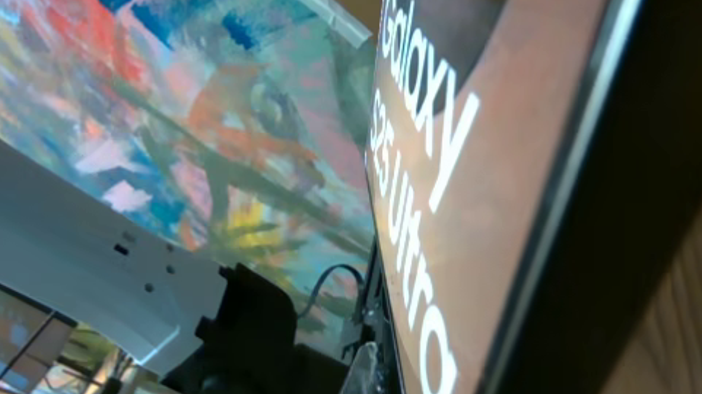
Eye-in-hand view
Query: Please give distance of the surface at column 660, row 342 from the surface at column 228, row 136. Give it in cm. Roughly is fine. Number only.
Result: 90
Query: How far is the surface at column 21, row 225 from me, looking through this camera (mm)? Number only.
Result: 249
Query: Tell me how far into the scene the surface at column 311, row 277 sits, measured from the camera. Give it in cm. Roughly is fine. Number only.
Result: 131
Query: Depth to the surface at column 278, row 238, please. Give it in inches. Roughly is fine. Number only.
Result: 48
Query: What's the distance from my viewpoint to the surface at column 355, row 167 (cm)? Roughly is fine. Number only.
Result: 98
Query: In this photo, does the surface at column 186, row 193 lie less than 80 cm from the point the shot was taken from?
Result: no
